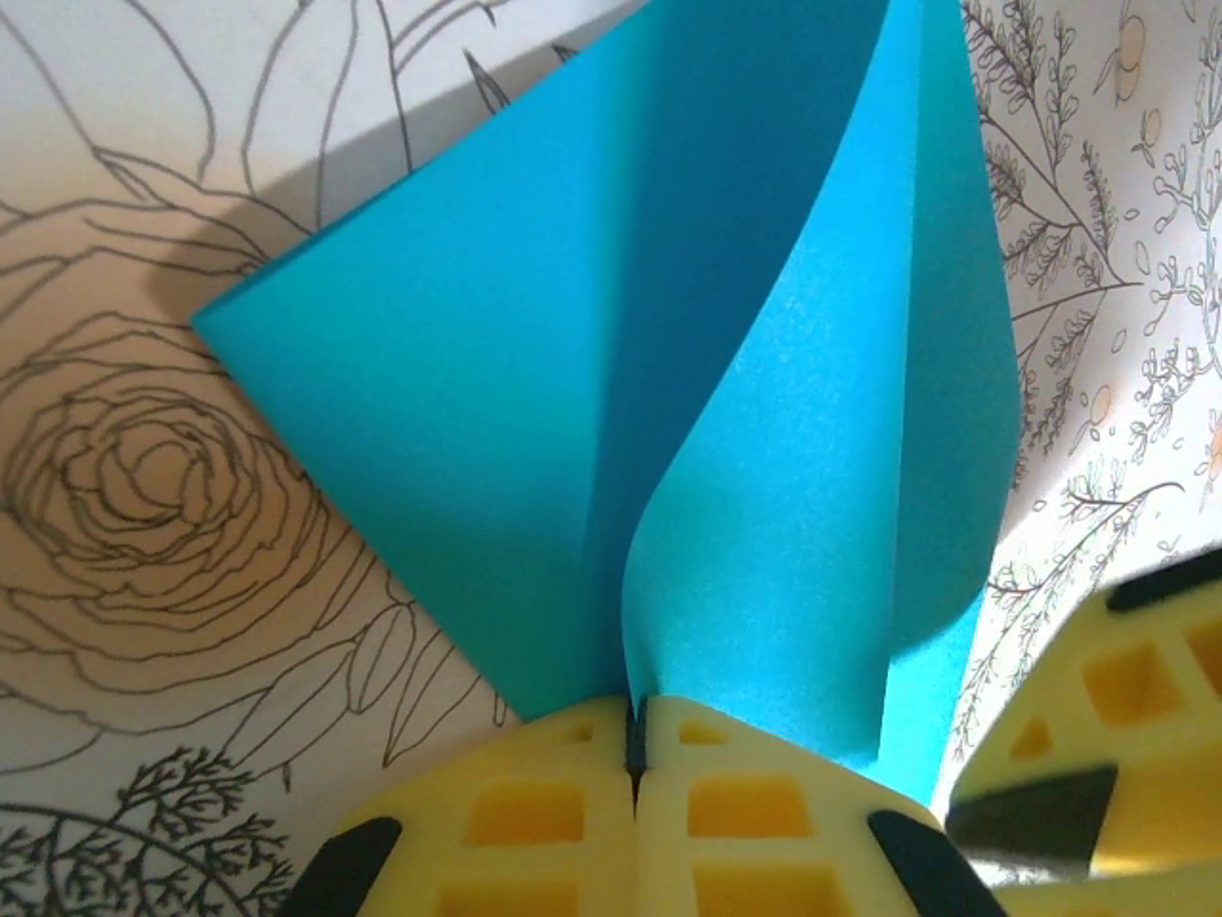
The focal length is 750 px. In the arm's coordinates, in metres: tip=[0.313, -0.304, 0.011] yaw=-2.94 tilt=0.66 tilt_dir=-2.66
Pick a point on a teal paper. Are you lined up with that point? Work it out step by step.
Teal paper: at (701, 230)
Going straight down, the gripper lands at: (626, 727)
Offset right in the picture ≈ 0.003 m
Offset up in the picture ≈ 0.061 m
Picture right, in the arm's axes = (cos(yaw), sin(yaw)) = (cos(-2.94), sin(-2.94)) = (-0.980, -0.200)
Picture up, in the arm's axes = (-sin(yaw), cos(yaw)) = (0.200, -0.980)
Move = offset right * picture right + offset up * picture up = 0.003 * (-0.980, -0.200) + 0.061 * (0.200, -0.980) = (0.009, -0.060) m
Target = tip + move = (0.313, -0.304) + (0.009, -0.060) = (0.322, -0.364) m
Length of the move = sqrt(0.009^2 + (-0.060)^2) = 0.061 m
Lined up (within 0.02 m)? 0.061 >= 0.02, so no
